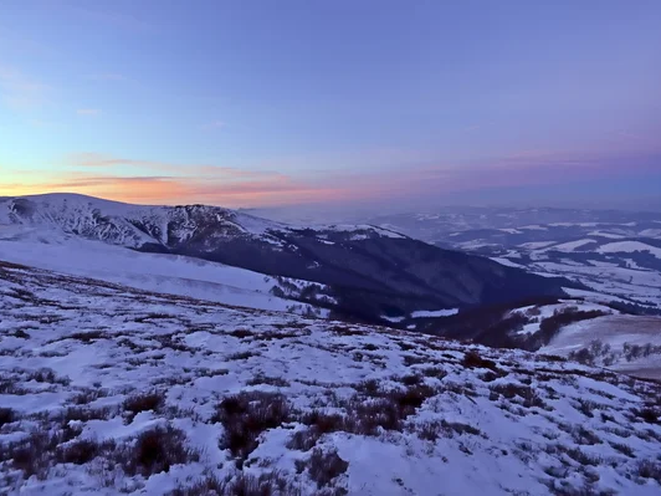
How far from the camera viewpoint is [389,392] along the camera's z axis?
43.3 ft

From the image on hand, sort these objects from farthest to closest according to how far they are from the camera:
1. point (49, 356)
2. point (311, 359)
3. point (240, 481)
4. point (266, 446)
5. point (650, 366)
point (650, 366)
point (311, 359)
point (49, 356)
point (266, 446)
point (240, 481)

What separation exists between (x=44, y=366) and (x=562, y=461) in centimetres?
1542

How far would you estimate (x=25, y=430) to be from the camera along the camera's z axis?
768 cm

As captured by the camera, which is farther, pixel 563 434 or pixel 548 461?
pixel 563 434

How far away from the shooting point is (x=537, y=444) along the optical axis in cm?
1035

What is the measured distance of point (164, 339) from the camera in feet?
59.8

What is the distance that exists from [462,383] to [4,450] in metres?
14.7

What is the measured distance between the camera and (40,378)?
11165 mm

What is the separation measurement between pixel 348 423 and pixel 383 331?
26.2 m

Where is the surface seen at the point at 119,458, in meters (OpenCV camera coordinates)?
(-3.86, 3.85, 6.87)

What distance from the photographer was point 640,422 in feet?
45.5

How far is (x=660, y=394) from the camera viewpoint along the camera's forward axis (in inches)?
781

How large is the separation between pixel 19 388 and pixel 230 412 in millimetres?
5756

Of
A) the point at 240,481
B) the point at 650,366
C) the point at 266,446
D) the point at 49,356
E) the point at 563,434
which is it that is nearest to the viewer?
the point at 240,481

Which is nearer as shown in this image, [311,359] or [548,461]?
[548,461]

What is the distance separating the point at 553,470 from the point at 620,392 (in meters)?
12.8

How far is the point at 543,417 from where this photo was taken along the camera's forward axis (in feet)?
42.3

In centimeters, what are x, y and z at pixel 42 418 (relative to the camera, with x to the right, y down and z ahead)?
(-650, 386, 841)

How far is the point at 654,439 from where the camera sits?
1219 centimetres

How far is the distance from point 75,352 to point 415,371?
13.9 metres

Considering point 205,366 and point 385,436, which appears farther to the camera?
point 205,366

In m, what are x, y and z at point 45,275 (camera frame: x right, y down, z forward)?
(-41.94, 4.08, 54.77)
